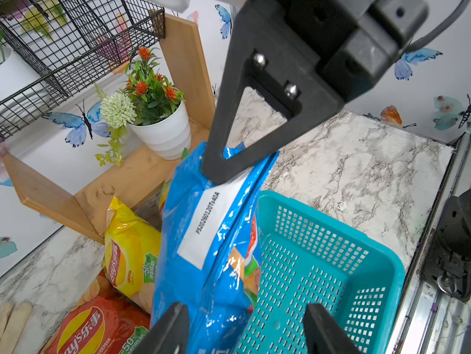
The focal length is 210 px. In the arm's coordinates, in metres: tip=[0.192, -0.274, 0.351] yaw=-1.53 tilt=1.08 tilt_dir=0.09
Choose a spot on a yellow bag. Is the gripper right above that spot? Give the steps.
Yellow bag: at (131, 237)
Where the gripper would land: (249, 318)
Gap right in the picture ~ -0.222 m
Gap up in the picture ~ 0.140 m
Picture right, in the arm's axes = (cos(yaw), sin(yaw)) = (cos(-1.53), sin(-1.53)) = (0.041, -0.999)
Picture up, in the arm's axes = (-sin(yaw), cos(yaw)) = (0.999, 0.041)
Move = gap right * picture right + gap up * picture up = -0.222 * (0.041, -0.999) + 0.140 * (0.999, 0.041) = (0.131, 0.228) m
Goal = tip + move = (0.192, -0.274) + (0.131, 0.228) = (0.323, -0.046) m
Length of the move = sqrt(0.131**2 + 0.228**2) = 0.263 m
Lined up (within 0.02 m)? 0.263 >= 0.02, so no
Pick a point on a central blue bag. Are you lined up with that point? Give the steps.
Central blue bag: at (209, 262)
Where the gripper would land: (249, 318)
Gap right in the picture ~ -0.017 m
Gap up in the picture ~ 0.021 m
Picture right, in the arm's axes = (cos(yaw), sin(yaw)) = (cos(-1.53), sin(-1.53)) = (0.041, -0.999)
Picture up, in the arm's axes = (-sin(yaw), cos(yaw)) = (0.999, 0.041)
Move = gap right * picture right + gap up * picture up = -0.017 * (0.041, -0.999) + 0.021 * (0.999, 0.041) = (0.020, 0.018) m
Goal = tip + move = (0.192, -0.274) + (0.020, 0.018) = (0.212, -0.256) m
Length of the move = sqrt(0.020**2 + 0.018**2) = 0.027 m
Lined up (within 0.02 m)? 0.027 >= 0.02, so no
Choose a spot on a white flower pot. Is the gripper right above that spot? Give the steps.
White flower pot: at (165, 136)
Where the gripper would land: (249, 318)
Gap right in the picture ~ -0.185 m
Gap up in the picture ~ 0.332 m
Picture right, in the arm's axes = (cos(yaw), sin(yaw)) = (cos(-1.53), sin(-1.53)) = (0.041, -0.999)
Picture up, in the arm's axes = (-sin(yaw), cos(yaw)) = (0.999, 0.041)
Move = gap right * picture right + gap up * picture up = -0.185 * (0.041, -0.999) + 0.332 * (0.999, 0.041) = (0.324, 0.198) m
Goal = tip + move = (0.192, -0.274) + (0.324, 0.198) = (0.516, -0.076) m
Length of the move = sqrt(0.324**2 + 0.198**2) = 0.380 m
Lined up (within 0.02 m)? 0.380 >= 0.02, so no
